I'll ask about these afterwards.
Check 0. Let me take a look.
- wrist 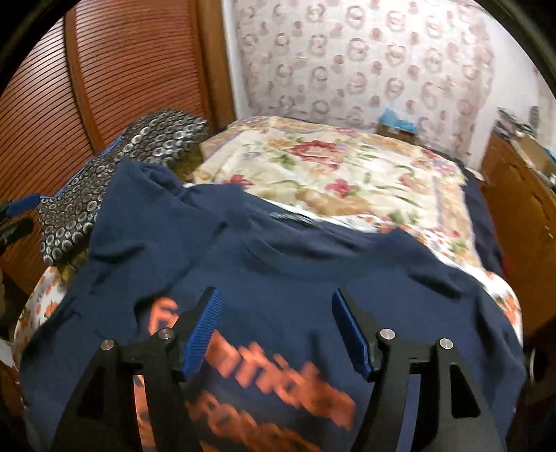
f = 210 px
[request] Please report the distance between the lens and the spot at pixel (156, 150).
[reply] 26.6cm.
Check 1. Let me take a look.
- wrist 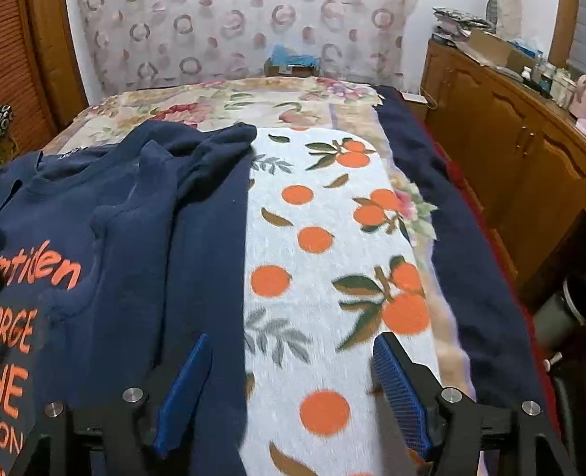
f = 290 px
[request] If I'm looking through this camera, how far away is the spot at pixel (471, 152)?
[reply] 129.3cm.
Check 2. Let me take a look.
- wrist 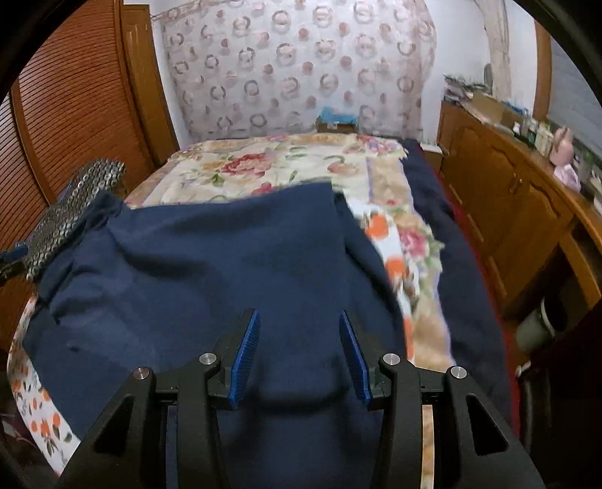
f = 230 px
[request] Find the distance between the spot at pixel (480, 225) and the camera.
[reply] 112.7cm.
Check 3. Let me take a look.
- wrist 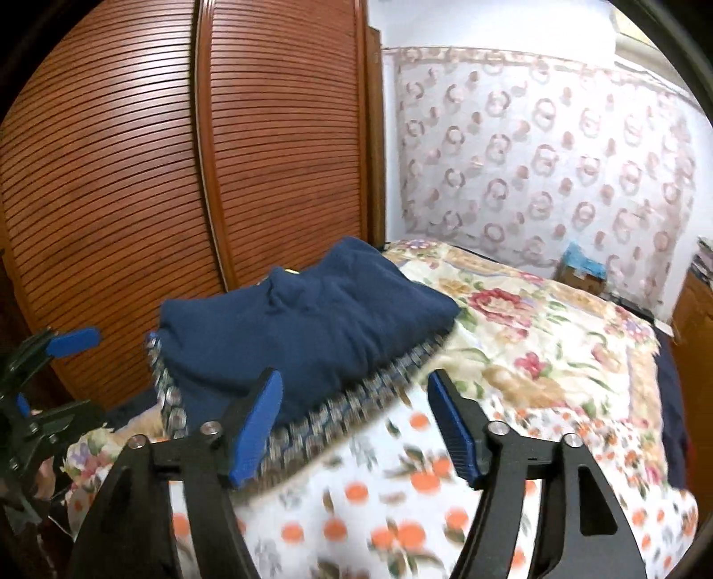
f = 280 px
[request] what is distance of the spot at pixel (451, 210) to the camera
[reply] 170.3cm.
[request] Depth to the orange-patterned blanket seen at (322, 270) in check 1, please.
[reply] 14.8cm.
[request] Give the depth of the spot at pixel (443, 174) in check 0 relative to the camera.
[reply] 78.3cm.
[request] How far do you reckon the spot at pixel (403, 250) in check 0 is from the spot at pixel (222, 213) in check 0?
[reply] 19.0cm.
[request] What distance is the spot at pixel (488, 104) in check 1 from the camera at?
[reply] 109.7cm.
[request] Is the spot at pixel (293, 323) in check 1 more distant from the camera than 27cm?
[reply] No.
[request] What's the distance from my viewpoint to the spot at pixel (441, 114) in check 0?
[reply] 111.9cm.
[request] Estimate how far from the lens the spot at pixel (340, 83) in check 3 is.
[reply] 85.3cm.
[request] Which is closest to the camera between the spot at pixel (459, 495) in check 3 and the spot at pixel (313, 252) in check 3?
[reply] The spot at pixel (459, 495) in check 3.
